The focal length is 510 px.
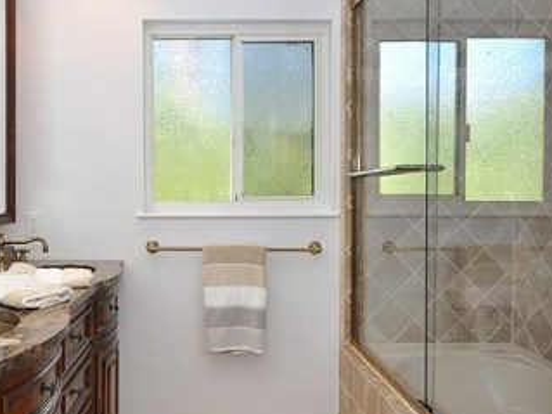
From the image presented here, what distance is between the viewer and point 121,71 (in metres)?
2.30

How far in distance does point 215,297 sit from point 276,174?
68cm

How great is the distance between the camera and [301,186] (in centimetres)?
259

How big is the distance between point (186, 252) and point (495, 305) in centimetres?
131

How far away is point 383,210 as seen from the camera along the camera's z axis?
2.38m

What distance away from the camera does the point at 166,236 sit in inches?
94.1

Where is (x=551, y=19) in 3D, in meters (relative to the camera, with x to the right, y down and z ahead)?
(0.99, -0.70, 2.09)

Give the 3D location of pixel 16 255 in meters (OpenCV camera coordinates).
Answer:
(-1.11, 0.21, 2.04)

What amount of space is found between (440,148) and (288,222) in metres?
0.75

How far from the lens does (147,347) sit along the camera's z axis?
2403 millimetres

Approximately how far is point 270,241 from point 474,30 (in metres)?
1.22

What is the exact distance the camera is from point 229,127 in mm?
2516

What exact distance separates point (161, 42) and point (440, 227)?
151 centimetres

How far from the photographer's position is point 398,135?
88.4 inches

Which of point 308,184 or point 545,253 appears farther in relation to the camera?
point 308,184

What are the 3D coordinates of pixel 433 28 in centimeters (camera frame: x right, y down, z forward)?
(59, -69, 208)

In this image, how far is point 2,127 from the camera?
206cm

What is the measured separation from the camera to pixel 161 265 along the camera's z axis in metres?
2.40

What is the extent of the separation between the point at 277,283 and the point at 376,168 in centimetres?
69
